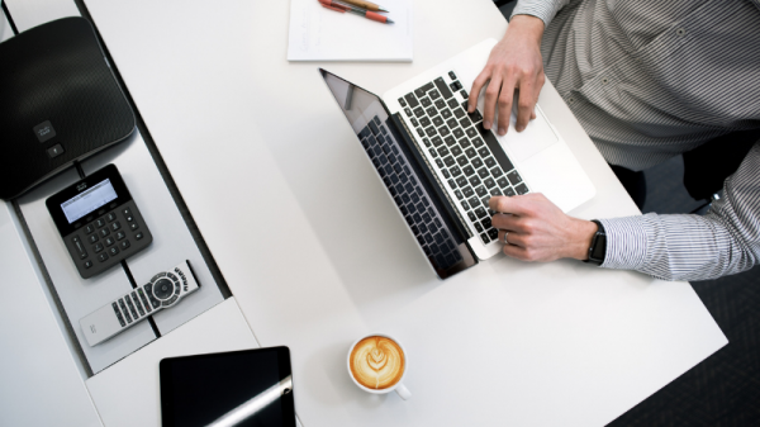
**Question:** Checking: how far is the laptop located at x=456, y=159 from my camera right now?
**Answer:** I'd estimate 78.6 cm.

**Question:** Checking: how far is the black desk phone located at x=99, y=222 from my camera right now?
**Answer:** I'd estimate 81.6 cm.

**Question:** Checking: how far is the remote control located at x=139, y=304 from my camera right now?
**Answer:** I'd estimate 78.8 cm.

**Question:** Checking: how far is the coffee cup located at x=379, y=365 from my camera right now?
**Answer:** I'd estimate 71.3 cm.

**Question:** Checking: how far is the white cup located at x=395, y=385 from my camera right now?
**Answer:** I'd estimate 69.0 cm.

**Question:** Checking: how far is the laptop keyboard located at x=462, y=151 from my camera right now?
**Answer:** I'd estimate 78.9 cm.

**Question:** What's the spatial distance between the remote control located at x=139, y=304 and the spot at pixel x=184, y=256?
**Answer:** Straight line: 9.8 cm.

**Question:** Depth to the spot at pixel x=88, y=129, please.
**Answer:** Around 83.7 cm.

